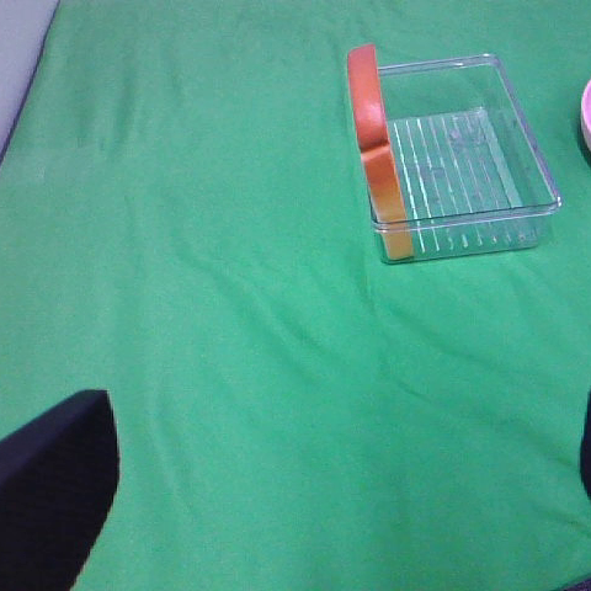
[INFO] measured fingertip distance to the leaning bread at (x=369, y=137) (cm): 28.2
